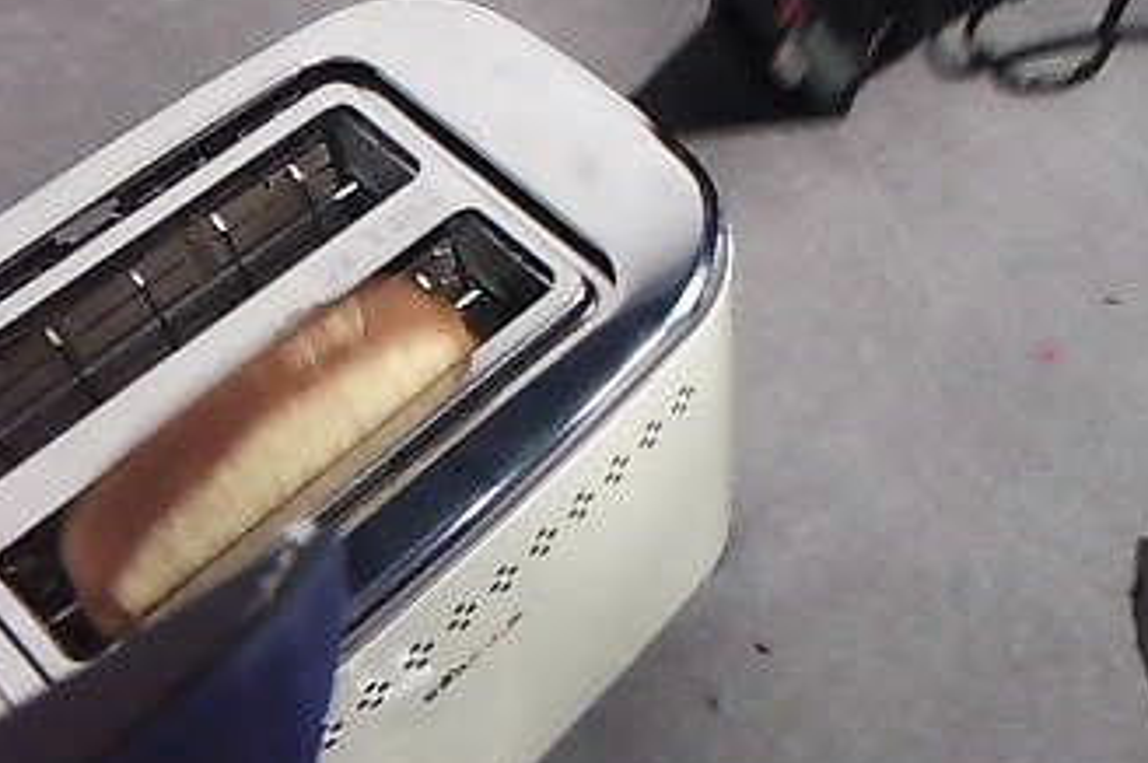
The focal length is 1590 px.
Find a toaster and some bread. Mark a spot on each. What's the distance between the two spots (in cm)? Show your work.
Toaster: pixel (596, 540), depth ≈ 42.6 cm
Bread: pixel (267, 442), depth ≈ 34.1 cm
Difference in the image plane ≈ 7.2 cm
Depth difference = 42.6 - 34.1 = 8.5 cm
Distance = √(difference in the image plane² + depth difference²) = √(7.2² + 8.5²) = 11.1 cm
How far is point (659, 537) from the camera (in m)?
0.467
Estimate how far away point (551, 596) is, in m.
0.423
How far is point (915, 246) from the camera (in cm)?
63.9
